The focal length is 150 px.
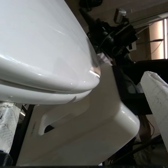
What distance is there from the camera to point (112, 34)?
0.522 m

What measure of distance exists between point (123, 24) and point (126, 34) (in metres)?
0.032

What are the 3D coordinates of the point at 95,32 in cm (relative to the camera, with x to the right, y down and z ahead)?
(3.8, -17.7, 53.0)

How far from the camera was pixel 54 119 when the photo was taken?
13.49 inches

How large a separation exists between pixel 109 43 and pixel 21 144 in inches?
16.12

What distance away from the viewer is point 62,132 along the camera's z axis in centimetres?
27.1

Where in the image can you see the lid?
(14,46)

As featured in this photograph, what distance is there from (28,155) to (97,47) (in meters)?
0.401

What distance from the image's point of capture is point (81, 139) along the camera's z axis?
0.788ft

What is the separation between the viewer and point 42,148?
27.5cm

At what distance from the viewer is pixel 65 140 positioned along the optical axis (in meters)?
0.254

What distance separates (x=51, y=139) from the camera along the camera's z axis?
279 millimetres

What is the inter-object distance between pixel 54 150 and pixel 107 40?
15.62 inches

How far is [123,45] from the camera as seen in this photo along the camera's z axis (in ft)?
1.744

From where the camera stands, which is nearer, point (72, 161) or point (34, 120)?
point (72, 161)

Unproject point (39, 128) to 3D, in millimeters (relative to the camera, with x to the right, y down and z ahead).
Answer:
(-100, 100, 327)
